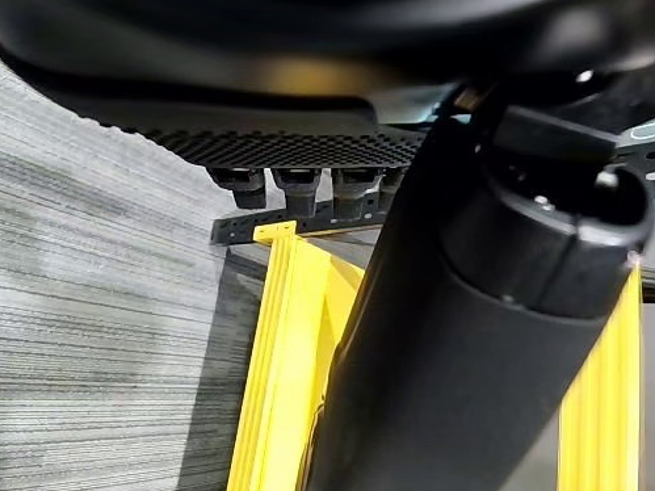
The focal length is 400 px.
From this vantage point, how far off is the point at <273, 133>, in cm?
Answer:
7.9 centimetres
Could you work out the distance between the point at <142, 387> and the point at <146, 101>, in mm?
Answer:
617 millimetres
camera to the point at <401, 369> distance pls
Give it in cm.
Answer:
6.2 centimetres
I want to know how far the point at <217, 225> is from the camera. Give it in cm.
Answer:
68.6 centimetres
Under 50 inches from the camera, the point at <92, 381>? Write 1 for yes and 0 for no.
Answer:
1
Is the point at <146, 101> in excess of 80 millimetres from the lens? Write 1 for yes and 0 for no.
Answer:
0
